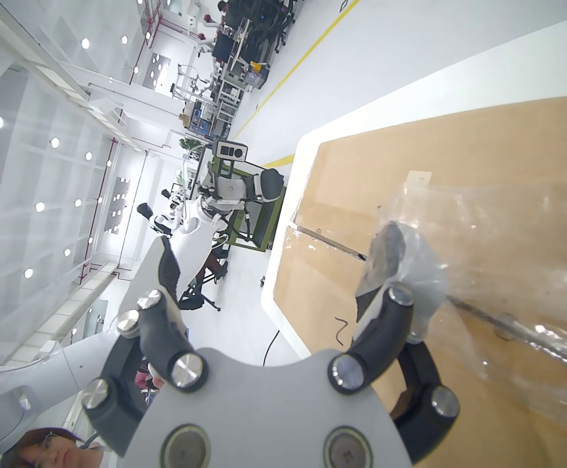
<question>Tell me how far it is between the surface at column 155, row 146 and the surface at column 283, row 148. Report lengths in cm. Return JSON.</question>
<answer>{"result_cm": 510.0}</answer>
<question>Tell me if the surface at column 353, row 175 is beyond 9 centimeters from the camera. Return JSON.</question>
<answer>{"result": true}</answer>
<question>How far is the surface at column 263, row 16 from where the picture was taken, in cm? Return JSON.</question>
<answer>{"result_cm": 353.6}</answer>
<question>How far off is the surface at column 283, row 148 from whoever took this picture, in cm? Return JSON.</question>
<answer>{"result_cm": 265.7}</answer>
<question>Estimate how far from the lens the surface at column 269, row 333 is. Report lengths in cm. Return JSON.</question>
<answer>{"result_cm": 196.2}</answer>
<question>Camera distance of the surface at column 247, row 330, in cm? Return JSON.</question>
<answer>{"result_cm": 233.3}</answer>
